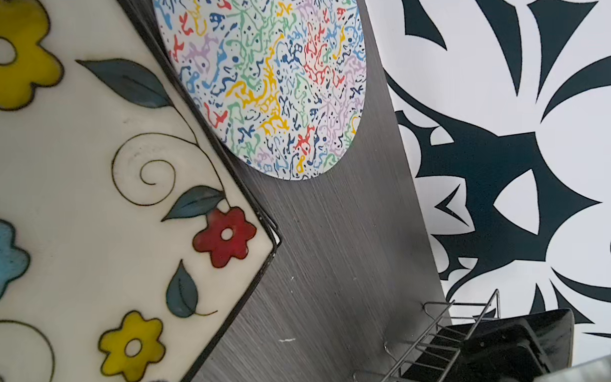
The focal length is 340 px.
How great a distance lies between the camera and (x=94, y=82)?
183mm

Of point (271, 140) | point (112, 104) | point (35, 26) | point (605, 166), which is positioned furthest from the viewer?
point (605, 166)

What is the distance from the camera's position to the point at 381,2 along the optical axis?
1.539 feet

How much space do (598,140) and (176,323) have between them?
0.522 m

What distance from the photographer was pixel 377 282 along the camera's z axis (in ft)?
1.499

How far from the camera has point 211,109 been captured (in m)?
0.261

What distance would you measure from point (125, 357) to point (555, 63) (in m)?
0.512

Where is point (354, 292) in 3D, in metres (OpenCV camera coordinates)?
(0.064, 0.120, 0.414)

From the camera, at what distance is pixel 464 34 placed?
1.430ft

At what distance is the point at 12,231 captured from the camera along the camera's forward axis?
0.157 meters

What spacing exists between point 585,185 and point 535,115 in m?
0.123

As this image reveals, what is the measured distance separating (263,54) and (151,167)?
0.151 metres

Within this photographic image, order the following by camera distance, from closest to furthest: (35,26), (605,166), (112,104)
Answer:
(35,26)
(112,104)
(605,166)

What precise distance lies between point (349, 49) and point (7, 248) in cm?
35.3

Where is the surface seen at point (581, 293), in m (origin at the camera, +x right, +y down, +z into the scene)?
(0.477, 0.166, 0.538)

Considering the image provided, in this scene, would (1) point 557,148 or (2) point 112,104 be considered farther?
(1) point 557,148

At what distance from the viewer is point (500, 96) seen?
0.451 m

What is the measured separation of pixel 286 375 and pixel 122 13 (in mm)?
301

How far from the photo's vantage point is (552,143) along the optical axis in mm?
446

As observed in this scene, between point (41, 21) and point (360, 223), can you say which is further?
point (360, 223)

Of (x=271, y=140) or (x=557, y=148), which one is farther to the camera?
(x=557, y=148)

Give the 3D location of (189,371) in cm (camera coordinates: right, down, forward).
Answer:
(-7.0, 10.4, 20.6)

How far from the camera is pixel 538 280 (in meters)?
0.570
